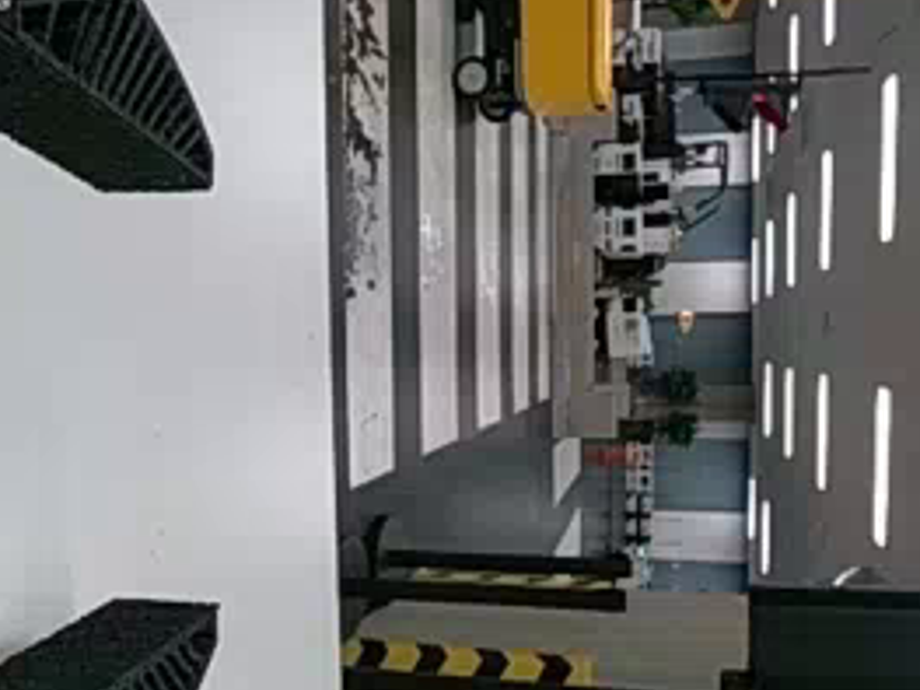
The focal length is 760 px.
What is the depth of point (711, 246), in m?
13.064
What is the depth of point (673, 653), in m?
2.363
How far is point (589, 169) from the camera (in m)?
7.779
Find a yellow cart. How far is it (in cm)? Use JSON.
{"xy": [540, 68], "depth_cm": 355.5}
